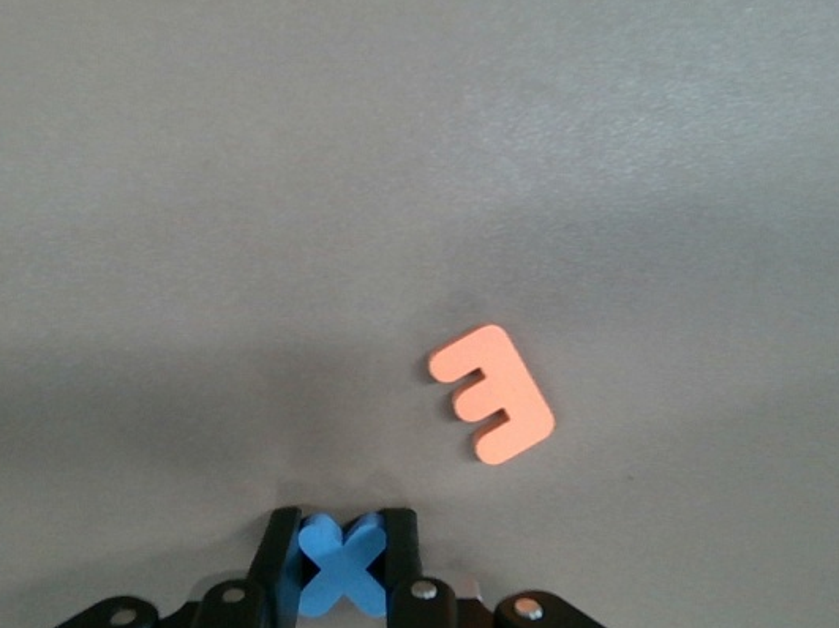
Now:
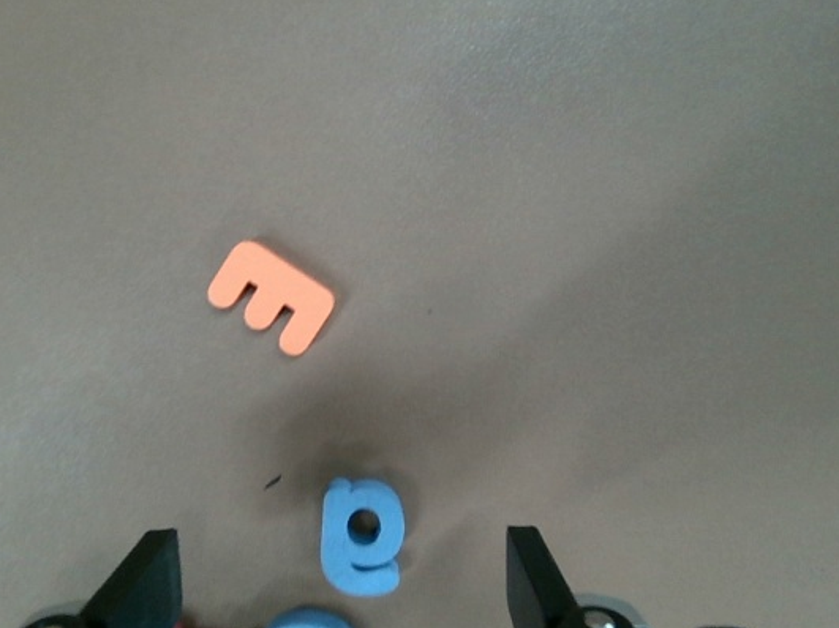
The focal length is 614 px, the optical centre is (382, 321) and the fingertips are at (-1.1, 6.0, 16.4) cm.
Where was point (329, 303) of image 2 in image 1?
[547, 429]
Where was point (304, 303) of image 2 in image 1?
[521, 416]
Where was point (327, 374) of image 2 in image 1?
[508, 500]
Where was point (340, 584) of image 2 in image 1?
out of view
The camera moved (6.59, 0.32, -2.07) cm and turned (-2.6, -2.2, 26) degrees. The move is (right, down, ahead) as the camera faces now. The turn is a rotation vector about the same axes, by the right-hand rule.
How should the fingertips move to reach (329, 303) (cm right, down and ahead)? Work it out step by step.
Match in image 1: (547, 429)
Lens distortion: small
Without the rotation = (547, 429) rotated by (2.6, 2.2, -26) degrees = (596, 314)
Parallax in x = 596 - 329 = 267 px
Pixels from centre = 596 - 382 = 214 px
Depth = (focal length * move right - pixels from centre * move ahead) / parallax = (614 * 6.59 - 214 * (-2.07)) / 267 = (4046.26 - (-442.98)) / 267 = 4489.24 / 267 = 16.8 cm
Right of the camera = (x - centre x) * depth / focal length = (329 - 382) * 16.8 / 614 = -1.5 cm
Down from the camera = (y - centre y) * depth / focal length = (303 - 321) * 16.8 / 614 = -0.5 cm
From the fingertips = (right, down, depth) - fingertips = (-1.5, -0.5, 16.8) - (-1.1, 6.0, 16.4) = (-0.4, -6.5, 0.4) cm
Would the fingertips close on that exact spot? no
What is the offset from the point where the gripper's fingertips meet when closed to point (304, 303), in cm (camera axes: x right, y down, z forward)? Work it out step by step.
Match in image 1: (521, 416)
Lens distortion: small
Without the rotation = (521, 416) rotated by (2.6, 2.2, -26) degrees = (566, 313)
Parallax in x = 566 - 304 = 262 px
Pixels from centre = 566 - 382 = 184 px
Depth = (focal length * move right - pixels from centre * move ahead) / parallax = (614 * 6.59 - 184 * (-2.07)) / 262 = (4046.26 - (-380.88)) / 262 = 4427.14 / 262 = 16.9 cm
Right of the camera = (x - centre x) * depth / focal length = (304 - 382) * 16.9 / 614 = -2.1 cm
Down from the camera = (y - centre y) * depth / focal length = (303 - 321) * 16.9 / 614 = -0.5 cm
From the fingertips = (right, down, depth) - fingertips = (-2.1, -0.5, 16.9) - (-1.1, 6.0, 16.4) = (-1.0, -6.5, 0.5) cm
Would the fingertips close on that exact spot? no
